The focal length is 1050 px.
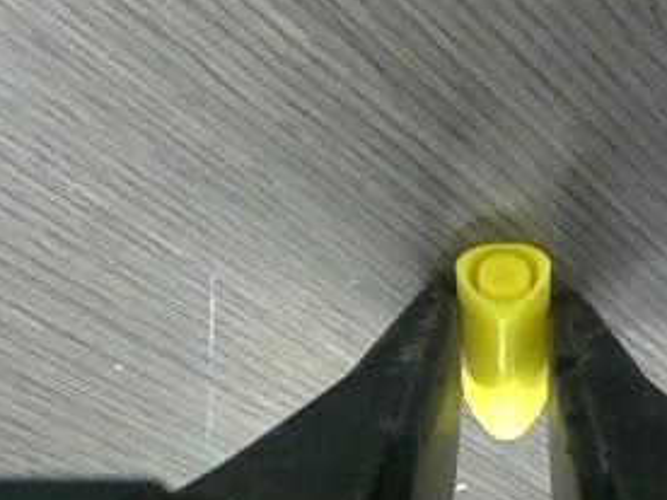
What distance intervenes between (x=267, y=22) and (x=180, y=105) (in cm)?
1.7

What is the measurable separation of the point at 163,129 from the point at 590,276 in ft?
0.19

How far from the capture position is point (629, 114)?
0.381ft

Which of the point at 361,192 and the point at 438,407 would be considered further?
the point at 361,192

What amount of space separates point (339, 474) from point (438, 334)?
43 mm

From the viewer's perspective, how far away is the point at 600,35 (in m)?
0.11

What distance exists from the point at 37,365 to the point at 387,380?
8.0 centimetres

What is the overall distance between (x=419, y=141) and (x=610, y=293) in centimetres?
3.8

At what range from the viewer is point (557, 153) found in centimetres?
12.2

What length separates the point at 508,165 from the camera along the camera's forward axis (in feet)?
0.41

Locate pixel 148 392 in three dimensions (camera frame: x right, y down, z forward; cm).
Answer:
(-2.8, 2.2, 17.4)

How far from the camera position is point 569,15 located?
0.350 ft

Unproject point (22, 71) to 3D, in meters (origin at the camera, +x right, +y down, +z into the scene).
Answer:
(-0.034, -0.020, 0.123)

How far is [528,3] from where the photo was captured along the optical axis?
4.19 inches

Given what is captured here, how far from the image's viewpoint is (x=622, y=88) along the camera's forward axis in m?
0.11

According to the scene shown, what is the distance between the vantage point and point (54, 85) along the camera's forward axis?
0.408 ft

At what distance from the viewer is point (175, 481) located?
0.648 feet

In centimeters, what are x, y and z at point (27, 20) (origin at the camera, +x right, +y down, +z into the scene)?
(-3.2, -2.5, 11.7)

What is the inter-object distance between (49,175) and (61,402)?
55 millimetres
